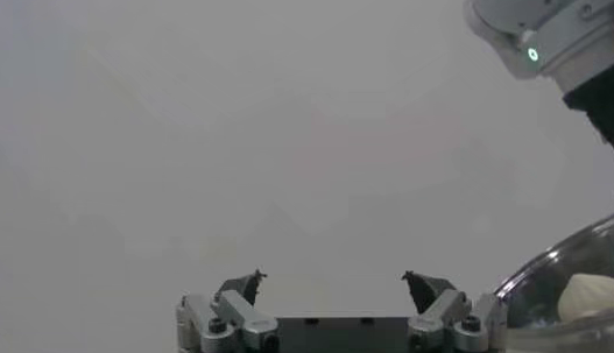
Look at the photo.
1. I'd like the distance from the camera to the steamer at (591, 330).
about 26.2 centimetres
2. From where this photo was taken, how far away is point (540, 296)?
about 45.3 centimetres
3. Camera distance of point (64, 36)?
about 63.1 centimetres
